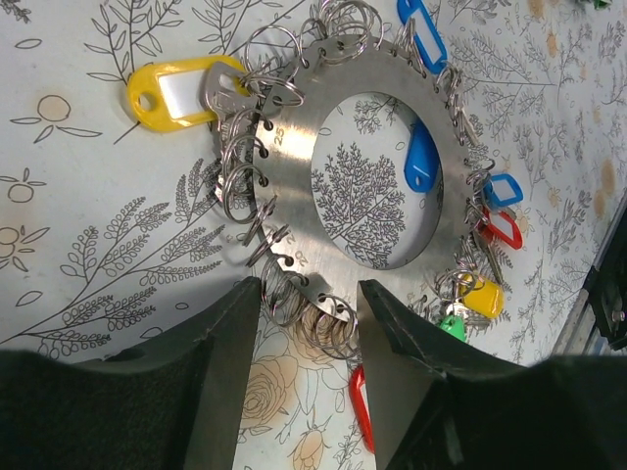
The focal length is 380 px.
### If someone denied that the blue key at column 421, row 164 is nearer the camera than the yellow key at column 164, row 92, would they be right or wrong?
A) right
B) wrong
A)

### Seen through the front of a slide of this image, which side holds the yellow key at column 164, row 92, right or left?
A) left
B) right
A)

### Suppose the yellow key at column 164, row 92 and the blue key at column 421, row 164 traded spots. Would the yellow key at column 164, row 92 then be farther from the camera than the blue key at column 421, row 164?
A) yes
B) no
A)

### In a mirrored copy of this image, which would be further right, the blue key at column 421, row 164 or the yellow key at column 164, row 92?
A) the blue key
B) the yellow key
B)

